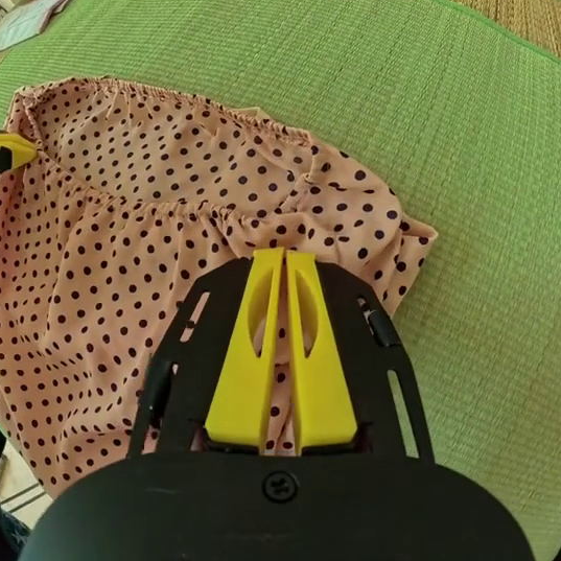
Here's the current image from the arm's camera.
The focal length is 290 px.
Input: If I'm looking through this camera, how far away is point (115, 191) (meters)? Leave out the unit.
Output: 0.246
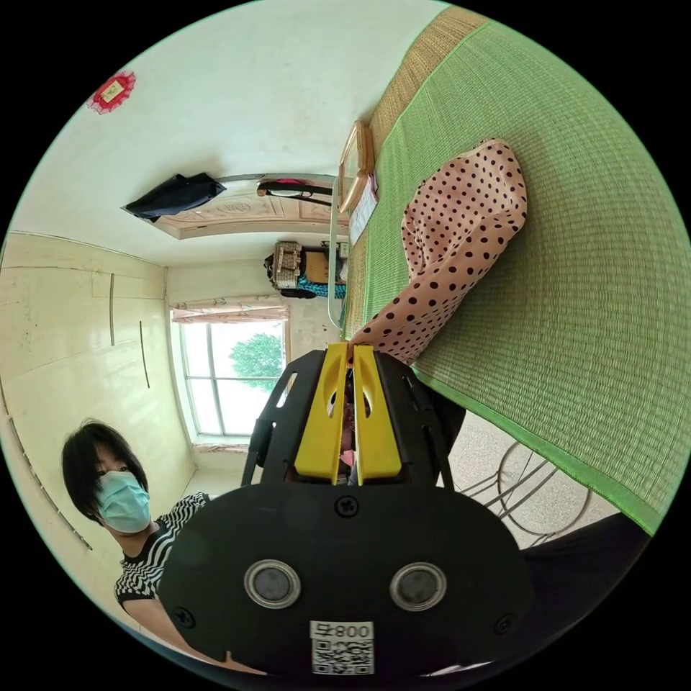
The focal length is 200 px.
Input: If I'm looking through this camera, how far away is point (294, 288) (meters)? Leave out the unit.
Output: 2.708
